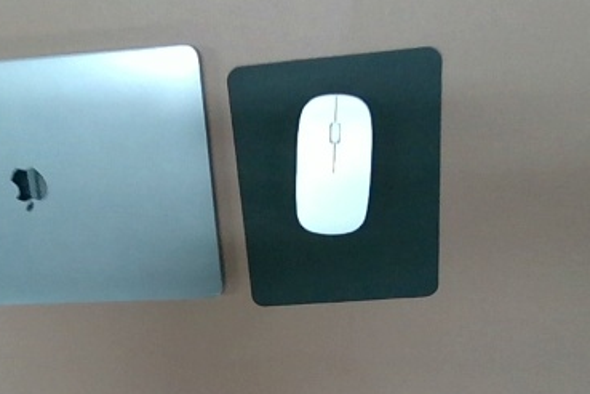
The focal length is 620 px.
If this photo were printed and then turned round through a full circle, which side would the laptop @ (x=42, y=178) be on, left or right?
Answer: left
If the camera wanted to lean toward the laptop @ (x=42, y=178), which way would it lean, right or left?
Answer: left
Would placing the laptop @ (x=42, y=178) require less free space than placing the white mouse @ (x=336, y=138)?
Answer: no
